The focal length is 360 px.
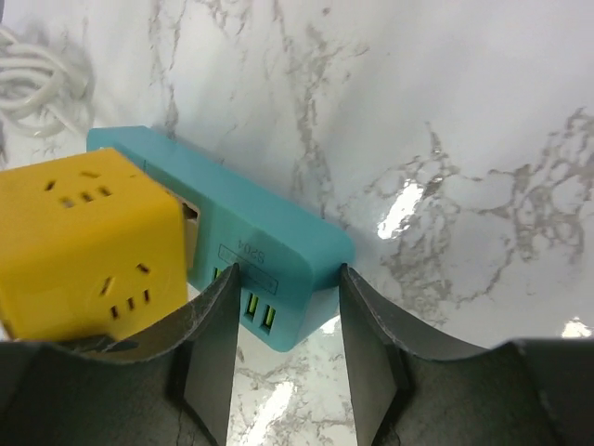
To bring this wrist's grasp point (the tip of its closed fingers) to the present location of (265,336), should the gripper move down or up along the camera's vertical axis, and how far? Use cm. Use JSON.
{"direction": "down", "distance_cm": 2.7}

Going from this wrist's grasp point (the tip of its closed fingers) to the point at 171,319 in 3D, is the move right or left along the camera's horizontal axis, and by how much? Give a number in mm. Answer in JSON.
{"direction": "left", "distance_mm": 30}

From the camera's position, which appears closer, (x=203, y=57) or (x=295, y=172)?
(x=295, y=172)

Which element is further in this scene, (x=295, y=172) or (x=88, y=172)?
(x=295, y=172)

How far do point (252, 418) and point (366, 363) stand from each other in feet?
0.485

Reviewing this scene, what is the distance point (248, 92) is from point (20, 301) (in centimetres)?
13.2

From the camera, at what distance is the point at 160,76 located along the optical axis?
8.61 inches

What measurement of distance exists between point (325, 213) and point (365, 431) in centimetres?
9.9

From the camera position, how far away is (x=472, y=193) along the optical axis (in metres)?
0.133

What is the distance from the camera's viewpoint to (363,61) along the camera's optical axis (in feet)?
0.494

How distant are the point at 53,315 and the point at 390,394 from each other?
0.105 meters

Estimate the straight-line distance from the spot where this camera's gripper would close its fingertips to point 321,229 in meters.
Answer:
0.023

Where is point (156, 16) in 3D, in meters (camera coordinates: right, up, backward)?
(-0.084, 0.125, -0.216)

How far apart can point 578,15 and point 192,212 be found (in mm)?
155

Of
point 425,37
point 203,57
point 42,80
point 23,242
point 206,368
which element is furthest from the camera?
point 42,80

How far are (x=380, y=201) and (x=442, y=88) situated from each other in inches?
1.91

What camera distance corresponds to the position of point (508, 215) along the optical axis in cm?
12.7

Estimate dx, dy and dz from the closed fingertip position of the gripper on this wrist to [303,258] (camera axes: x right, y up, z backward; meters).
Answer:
(0.005, 0.008, 0.019)

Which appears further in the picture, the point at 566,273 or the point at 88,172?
the point at 88,172

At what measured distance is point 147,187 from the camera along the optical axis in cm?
14.0

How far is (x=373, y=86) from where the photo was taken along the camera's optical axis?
0.149 meters

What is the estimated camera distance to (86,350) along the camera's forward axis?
0.119m

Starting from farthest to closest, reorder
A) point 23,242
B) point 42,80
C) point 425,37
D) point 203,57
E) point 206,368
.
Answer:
point 42,80
point 203,57
point 425,37
point 23,242
point 206,368

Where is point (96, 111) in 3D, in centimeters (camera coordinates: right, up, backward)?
(-14.2, 8.0, -25.8)

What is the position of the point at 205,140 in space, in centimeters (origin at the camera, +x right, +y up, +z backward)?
(-5.0, 4.6, -20.2)

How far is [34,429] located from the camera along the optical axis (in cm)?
3.3

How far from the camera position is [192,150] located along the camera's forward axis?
19.4 centimetres
